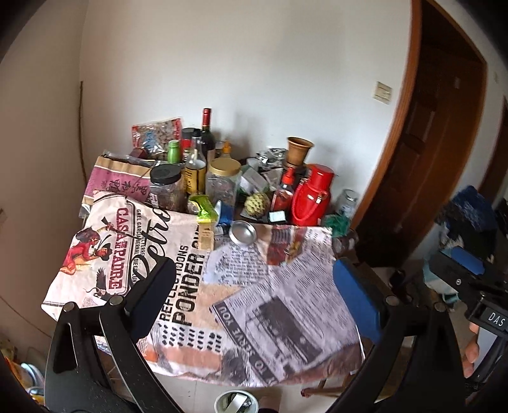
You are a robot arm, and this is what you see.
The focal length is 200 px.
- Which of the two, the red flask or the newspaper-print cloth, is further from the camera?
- Probably the red flask.
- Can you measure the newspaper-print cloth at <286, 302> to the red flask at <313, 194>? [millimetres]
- About 291 millimetres apart.
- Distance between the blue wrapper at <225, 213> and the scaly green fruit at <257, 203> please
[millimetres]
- About 110 millimetres, straight-line.
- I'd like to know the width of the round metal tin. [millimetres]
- 78 millimetres or so.
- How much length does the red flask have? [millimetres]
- I'd put the red flask at 181 millimetres.
